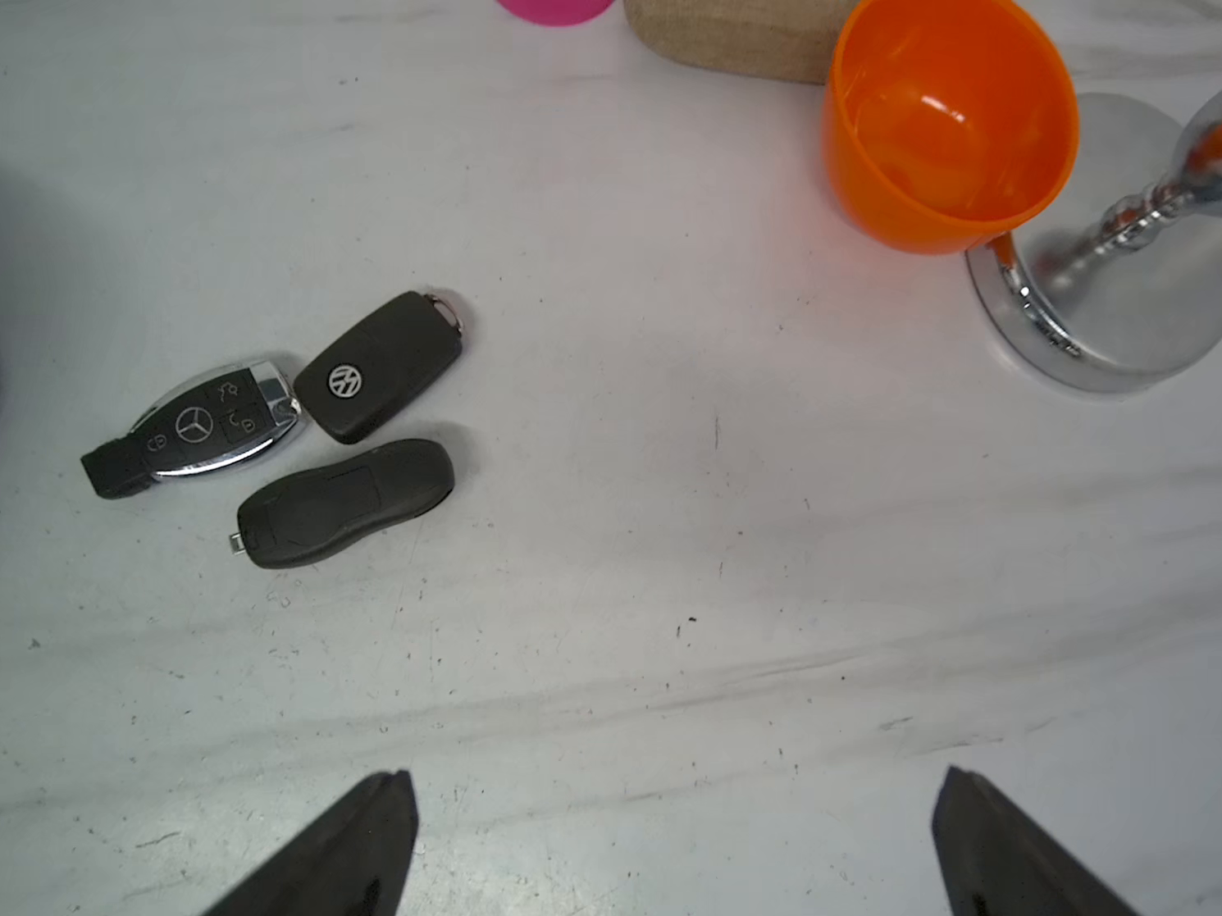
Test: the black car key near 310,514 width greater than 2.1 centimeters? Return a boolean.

true

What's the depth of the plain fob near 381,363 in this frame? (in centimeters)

Roughly 24.9 centimeters.

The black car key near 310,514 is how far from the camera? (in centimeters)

About 23.4 centimeters from the camera.

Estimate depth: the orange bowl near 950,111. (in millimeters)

About 283 millimeters.

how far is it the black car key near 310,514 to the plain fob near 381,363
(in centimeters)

It comes to 6.8 centimeters.

